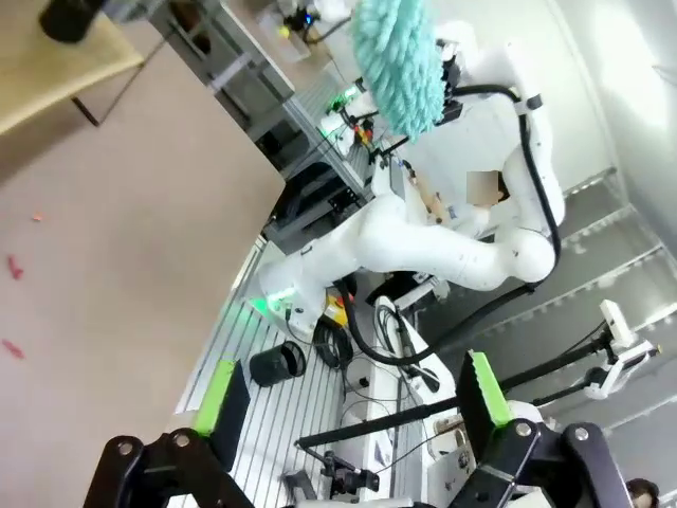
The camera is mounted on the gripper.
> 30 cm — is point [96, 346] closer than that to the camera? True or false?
false
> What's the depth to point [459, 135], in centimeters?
269 cm
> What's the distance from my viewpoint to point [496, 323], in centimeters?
291 cm
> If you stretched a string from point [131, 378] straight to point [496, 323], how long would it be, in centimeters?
290 cm
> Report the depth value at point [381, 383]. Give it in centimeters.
108 cm
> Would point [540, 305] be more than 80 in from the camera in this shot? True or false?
true
